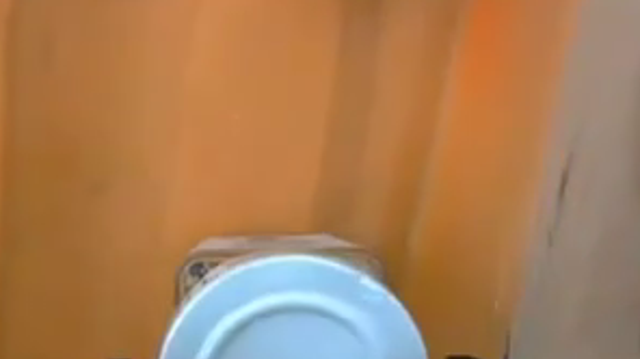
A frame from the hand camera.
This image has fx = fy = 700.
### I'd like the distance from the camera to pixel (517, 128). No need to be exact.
Depth: 9 inches.

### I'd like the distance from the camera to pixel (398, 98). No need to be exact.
Depth: 9 inches.

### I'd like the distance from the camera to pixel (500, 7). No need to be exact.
Depth: 9 inches.

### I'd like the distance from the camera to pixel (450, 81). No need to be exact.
Depth: 9 inches.

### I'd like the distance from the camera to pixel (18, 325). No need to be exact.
Depth: 8 inches.

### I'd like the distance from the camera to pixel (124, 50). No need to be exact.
Depth: 8 inches.

